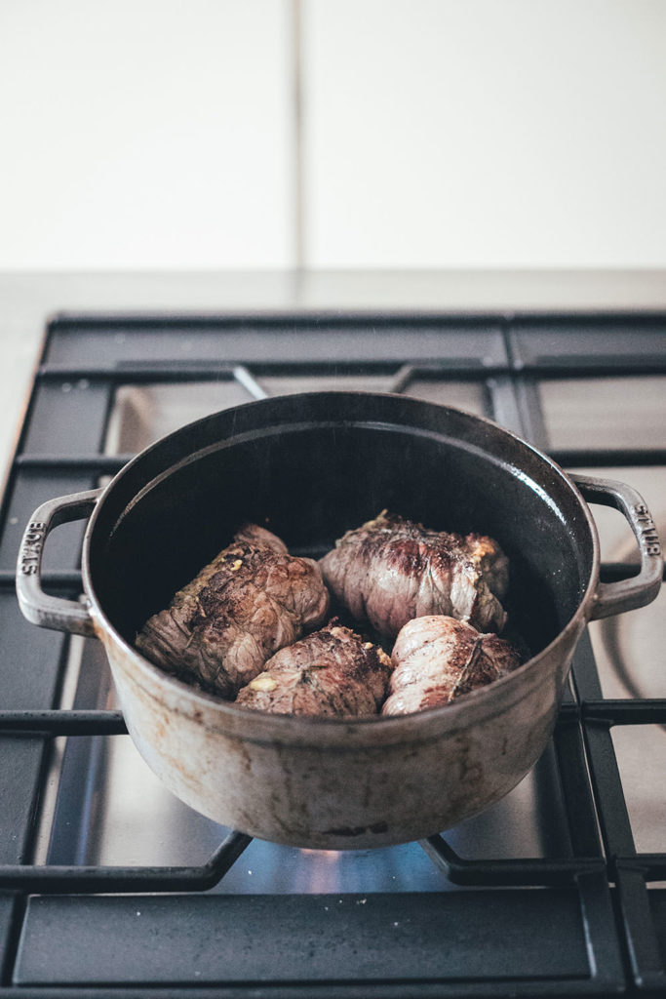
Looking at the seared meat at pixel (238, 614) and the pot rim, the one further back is the seared meat.
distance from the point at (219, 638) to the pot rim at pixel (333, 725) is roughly 14.8 cm
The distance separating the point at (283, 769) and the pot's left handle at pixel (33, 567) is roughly 16.4 cm.
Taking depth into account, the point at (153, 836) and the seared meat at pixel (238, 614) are 12.5 cm apart.
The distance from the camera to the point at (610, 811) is 61.2 cm.
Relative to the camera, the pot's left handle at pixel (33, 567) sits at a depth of 58.6 cm.
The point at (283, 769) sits 52.4 cm from the camera.
